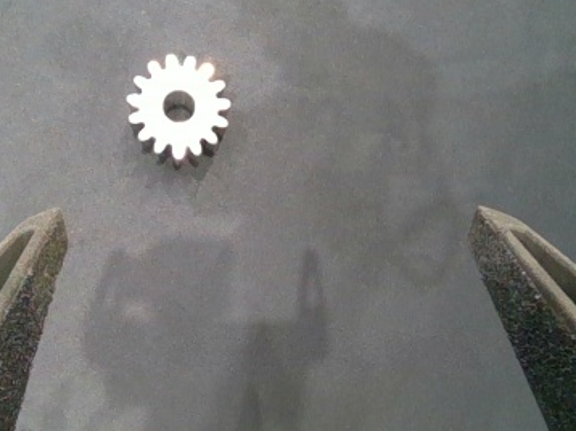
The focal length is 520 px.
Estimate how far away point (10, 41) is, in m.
0.277
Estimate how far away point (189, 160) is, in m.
0.282
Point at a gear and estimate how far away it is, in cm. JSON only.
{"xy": [177, 121], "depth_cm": 27.4}
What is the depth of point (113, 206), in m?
0.281
